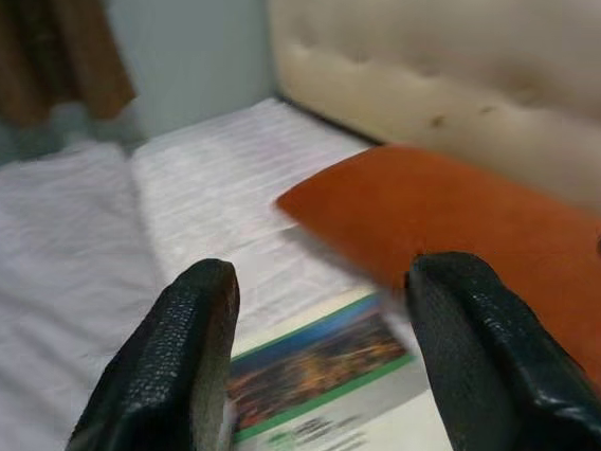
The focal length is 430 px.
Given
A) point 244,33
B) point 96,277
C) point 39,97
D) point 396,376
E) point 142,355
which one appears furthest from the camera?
point 244,33

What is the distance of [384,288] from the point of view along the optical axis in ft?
1.68

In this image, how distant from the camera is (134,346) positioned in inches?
2.55

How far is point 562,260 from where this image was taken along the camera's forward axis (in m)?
0.39

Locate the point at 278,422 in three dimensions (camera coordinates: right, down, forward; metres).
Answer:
(-0.020, 0.183, 0.389)

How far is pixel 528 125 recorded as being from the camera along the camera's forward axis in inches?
21.56

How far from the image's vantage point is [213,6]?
0.91 meters

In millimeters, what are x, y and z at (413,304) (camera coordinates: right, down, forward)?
(26, 19, 100)

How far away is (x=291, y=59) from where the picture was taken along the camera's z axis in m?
0.97

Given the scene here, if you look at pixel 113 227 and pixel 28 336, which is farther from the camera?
pixel 113 227

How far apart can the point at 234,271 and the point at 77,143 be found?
2.933 ft

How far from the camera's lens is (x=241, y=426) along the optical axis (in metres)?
0.39

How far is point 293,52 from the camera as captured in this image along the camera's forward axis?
0.95m

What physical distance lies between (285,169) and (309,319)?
364 mm

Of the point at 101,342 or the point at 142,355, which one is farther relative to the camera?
the point at 101,342

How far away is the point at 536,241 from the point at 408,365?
173 mm

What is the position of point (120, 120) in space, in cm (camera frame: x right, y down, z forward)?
(-38.3, -22.4, 90.2)

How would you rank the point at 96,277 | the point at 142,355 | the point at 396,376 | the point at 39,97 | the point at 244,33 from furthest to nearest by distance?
the point at 244,33, the point at 39,97, the point at 96,277, the point at 396,376, the point at 142,355

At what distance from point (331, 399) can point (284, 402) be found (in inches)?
1.80

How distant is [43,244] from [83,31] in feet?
1.39

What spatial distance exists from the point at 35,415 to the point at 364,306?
1.135 ft

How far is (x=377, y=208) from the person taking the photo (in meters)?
0.49
